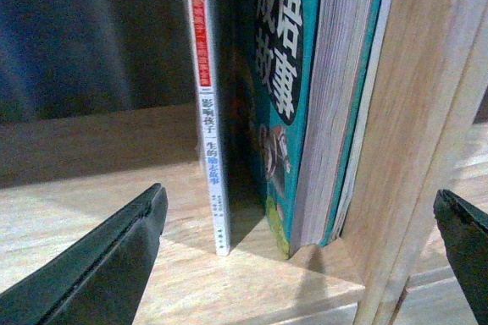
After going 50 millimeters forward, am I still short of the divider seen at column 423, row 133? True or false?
true

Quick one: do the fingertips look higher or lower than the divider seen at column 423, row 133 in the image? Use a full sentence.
In the image, the fingertips appear lower than the divider seen at column 423, row 133.

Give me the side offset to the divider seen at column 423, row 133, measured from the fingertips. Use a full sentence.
The side offset from the fingertips to the divider seen at column 423, row 133 works out to 68 millimeters to the right.

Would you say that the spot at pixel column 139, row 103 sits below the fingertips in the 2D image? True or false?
False.

